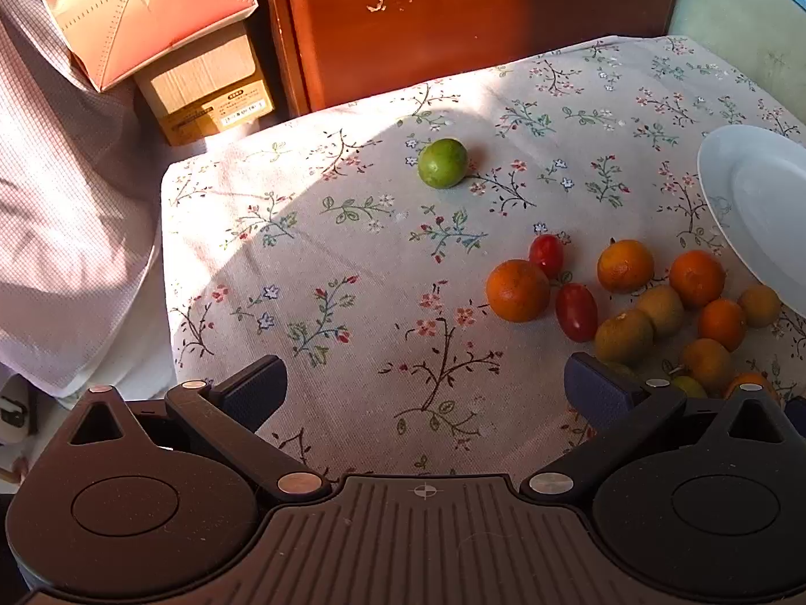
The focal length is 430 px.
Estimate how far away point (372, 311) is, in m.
0.214
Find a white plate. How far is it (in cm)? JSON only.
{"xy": [782, 209], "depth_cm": 24.9}
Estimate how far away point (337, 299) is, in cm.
21.9
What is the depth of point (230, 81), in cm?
38.3
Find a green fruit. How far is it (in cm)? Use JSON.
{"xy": [443, 159], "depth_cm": 25.1}
